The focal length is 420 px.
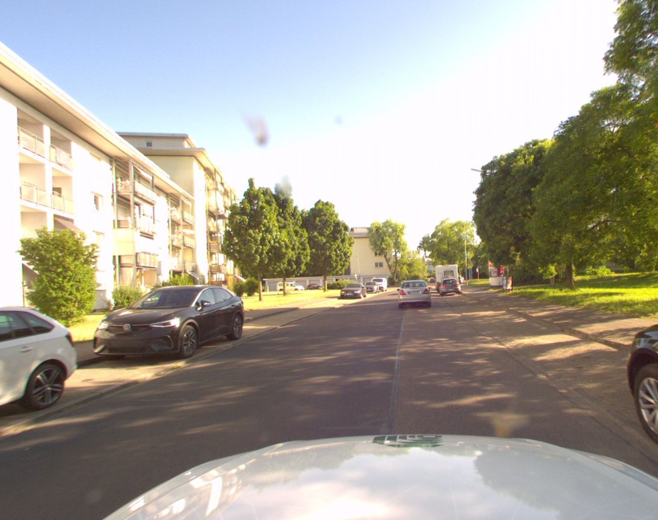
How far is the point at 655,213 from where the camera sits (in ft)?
28.6

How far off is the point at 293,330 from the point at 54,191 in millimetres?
24413

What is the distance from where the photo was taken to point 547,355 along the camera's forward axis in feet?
24.4

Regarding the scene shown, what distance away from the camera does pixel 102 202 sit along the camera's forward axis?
34.8 meters

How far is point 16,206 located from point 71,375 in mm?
22008

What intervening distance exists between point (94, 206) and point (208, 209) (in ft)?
83.0

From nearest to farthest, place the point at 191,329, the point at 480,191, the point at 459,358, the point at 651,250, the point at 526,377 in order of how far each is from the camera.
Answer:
the point at 526,377 < the point at 459,358 < the point at 191,329 < the point at 651,250 < the point at 480,191

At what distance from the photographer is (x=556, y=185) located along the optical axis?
15.4 m

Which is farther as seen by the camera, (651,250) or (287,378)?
(651,250)

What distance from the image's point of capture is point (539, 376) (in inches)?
236

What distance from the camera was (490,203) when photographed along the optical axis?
21.3 m

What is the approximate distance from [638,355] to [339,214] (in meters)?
54.6

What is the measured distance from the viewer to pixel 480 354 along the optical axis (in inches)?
315

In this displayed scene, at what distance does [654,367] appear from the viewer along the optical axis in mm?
3276

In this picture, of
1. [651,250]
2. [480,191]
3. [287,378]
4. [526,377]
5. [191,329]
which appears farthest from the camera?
[480,191]

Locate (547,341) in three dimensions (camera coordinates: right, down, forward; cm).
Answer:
(501, 183, 889)

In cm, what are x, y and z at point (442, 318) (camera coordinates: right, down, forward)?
(446, 221, 1572)

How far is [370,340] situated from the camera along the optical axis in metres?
10.6

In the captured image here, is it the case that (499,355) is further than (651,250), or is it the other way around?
(651,250)

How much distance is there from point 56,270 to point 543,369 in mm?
18530

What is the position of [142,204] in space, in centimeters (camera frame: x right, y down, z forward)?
(-1488, -448, 3858)

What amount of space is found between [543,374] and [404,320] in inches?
366

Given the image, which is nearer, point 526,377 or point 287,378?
point 526,377
